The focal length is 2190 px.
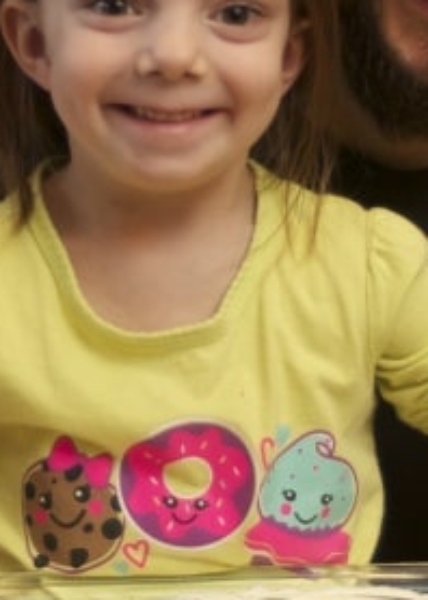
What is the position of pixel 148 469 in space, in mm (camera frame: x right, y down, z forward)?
(-35, 91, 1172)

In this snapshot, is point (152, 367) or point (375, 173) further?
point (375, 173)

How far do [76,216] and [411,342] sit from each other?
198mm

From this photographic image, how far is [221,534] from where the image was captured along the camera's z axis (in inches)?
46.4

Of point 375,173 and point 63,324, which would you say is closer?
point 63,324

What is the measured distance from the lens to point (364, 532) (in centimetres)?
123

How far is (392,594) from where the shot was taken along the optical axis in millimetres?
1156

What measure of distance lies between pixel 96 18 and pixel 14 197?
0.15 metres

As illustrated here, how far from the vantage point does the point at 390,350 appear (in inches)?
47.3

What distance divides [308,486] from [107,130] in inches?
8.8

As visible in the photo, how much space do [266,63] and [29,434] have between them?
239 millimetres

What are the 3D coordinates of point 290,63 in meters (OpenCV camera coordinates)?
(0.04, -0.13, 1.21)

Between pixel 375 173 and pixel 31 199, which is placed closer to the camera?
pixel 31 199

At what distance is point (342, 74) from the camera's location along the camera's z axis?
1.45 meters

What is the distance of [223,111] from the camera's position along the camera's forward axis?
44.7 inches

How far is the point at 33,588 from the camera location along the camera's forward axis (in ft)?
3.70

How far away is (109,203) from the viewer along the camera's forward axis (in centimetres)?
120

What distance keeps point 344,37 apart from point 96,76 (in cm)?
40

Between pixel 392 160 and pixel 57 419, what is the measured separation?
1.36 ft

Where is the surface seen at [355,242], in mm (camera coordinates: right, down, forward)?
(78, -32, 1209)

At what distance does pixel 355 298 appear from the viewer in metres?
1.19
